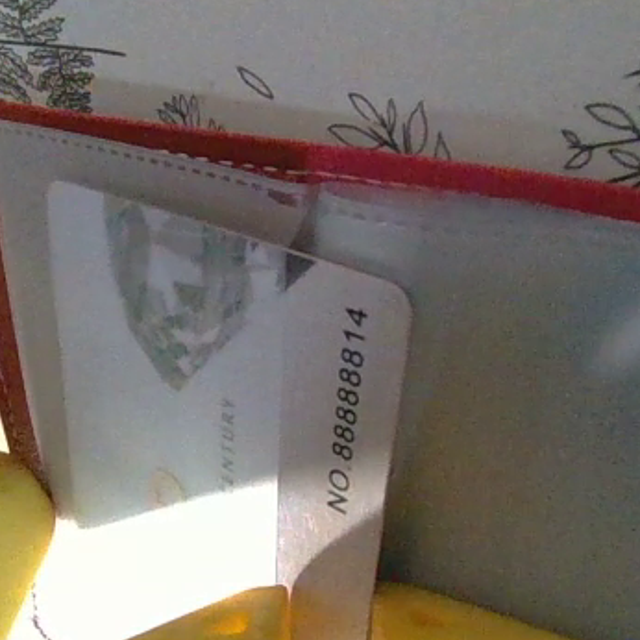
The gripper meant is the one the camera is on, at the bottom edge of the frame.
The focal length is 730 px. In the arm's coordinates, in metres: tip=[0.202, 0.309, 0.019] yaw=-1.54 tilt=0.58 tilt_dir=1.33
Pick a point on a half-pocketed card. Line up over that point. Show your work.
Half-pocketed card: at (343, 422)
Spot straight below the gripper: (329, 620)
Error right in the picture ≈ 0.004 m
Error up in the picture ≈ 0.029 m
Picture right, in the arm's axes = (cos(yaw), sin(yaw)) = (cos(-1.54), sin(-1.54)) = (0.031, -1.000)
Picture up, in the arm's axes = (-sin(yaw), cos(yaw)) = (1.000, 0.031)
Move = error right * picture right + error up * picture up = 0.004 * (0.031, -1.000) + 0.029 * (1.000, 0.031) = (0.029, -0.003) m
New position = tip + move = (0.202, 0.309) + (0.029, -0.003) = (0.231, 0.306) m
Length of the move = sqrt(0.029^2 + (-0.003)^2) = 0.029 m
Already lined up (within 0.02 m)? 0.029 >= 0.02, so no
